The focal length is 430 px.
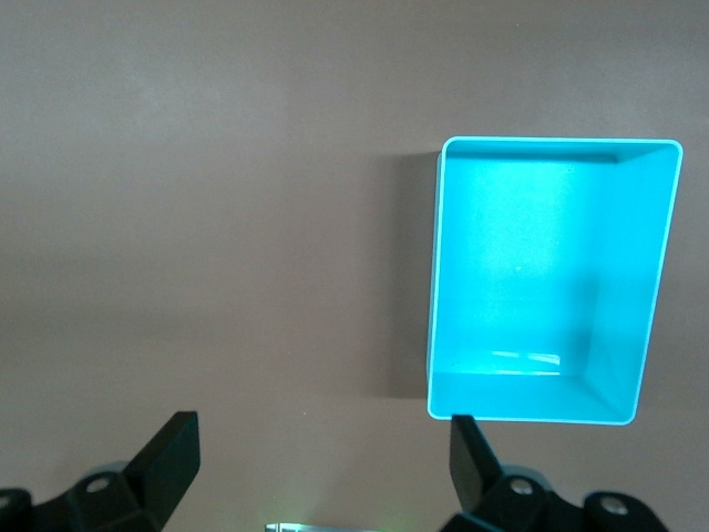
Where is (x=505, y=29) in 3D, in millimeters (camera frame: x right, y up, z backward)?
(174, 279, -497)

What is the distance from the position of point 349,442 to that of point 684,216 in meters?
0.540

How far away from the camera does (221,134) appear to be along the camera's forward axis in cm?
53.9

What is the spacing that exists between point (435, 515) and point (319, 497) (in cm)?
18.0

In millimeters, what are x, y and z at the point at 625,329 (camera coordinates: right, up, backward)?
(314, -73, -498)

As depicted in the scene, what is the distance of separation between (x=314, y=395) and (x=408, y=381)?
0.136 m

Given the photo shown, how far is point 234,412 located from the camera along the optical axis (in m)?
0.628

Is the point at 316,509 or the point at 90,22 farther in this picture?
the point at 316,509

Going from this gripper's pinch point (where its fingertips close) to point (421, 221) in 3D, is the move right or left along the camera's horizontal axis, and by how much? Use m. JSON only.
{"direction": "right", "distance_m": 0.093}

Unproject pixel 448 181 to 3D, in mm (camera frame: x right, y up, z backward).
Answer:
(114, 109, -538)

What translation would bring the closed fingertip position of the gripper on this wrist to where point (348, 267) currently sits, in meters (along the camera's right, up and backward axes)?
(-0.001, 0.060, -0.406)

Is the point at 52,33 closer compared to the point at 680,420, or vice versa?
the point at 52,33

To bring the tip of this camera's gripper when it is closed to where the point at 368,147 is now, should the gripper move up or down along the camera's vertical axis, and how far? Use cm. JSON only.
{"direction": "up", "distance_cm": 20.9}

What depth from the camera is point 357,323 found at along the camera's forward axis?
586 millimetres

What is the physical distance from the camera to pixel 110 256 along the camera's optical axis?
582mm

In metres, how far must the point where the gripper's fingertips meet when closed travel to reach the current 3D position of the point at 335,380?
0.456

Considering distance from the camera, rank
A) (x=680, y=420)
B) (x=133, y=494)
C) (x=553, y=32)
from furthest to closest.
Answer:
(x=680, y=420) → (x=553, y=32) → (x=133, y=494)

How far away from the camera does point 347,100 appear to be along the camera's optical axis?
52.2 centimetres

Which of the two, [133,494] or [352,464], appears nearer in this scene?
[133,494]

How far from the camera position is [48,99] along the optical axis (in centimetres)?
53.9

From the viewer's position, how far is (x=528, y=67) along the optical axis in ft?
1.654

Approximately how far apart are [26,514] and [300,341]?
0.499m

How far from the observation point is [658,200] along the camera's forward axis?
0.441 m

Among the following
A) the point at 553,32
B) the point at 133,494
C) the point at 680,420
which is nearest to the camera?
the point at 133,494

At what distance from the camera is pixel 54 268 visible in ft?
1.934

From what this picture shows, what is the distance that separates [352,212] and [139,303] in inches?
12.80

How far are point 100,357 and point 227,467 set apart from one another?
0.249 metres
